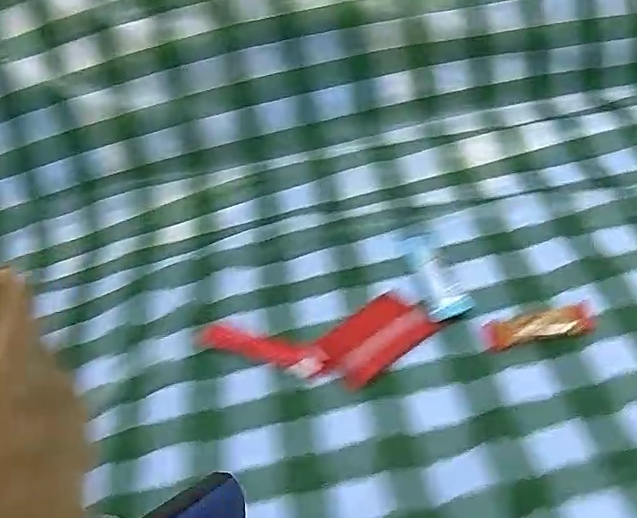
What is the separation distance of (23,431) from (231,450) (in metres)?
0.130

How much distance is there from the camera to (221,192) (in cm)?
64.6

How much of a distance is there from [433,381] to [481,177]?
0.243m

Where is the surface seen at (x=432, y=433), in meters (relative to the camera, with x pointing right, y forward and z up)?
(0.065, 0.375, -0.102)

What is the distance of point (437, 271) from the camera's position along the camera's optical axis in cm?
48.6

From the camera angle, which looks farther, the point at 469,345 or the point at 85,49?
the point at 85,49

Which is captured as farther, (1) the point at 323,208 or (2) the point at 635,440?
(1) the point at 323,208

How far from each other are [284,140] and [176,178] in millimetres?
115

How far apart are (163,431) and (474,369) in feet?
0.684

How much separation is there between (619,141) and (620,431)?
0.346 meters

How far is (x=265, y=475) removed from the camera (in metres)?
0.378

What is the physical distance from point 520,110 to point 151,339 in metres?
0.421

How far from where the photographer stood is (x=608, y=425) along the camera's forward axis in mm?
344

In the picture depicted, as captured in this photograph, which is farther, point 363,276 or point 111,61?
point 111,61

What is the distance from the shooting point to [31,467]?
0.339m

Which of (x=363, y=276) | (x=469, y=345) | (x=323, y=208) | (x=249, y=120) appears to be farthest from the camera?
(x=249, y=120)

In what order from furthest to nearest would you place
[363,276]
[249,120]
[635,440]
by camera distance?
[249,120] > [363,276] > [635,440]

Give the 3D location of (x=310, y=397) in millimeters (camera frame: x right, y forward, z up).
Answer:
(-6, 421, -87)

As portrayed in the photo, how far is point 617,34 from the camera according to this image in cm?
62.1

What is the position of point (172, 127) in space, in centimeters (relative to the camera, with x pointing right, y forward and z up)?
(-14.8, 64.8, 13.0)

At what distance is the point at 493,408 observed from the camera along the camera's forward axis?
37.9cm

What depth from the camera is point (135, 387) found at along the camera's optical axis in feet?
1.530

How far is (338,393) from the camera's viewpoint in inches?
16.48
